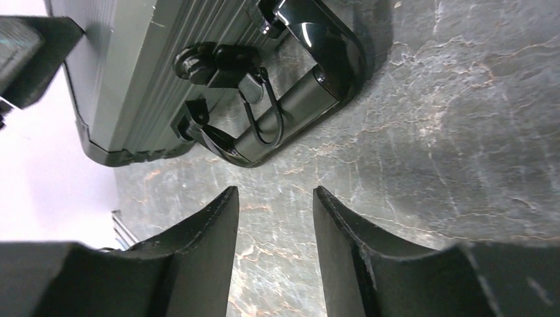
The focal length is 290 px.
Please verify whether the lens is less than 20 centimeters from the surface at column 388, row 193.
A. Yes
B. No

A

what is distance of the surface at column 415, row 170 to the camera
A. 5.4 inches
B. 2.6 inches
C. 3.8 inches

A

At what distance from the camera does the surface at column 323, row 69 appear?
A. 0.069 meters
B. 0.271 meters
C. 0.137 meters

C

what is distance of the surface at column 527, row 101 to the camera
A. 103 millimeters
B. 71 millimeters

A

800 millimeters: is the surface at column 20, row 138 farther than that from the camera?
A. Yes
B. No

B

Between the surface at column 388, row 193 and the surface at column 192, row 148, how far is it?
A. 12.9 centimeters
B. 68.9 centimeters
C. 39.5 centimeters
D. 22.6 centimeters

D

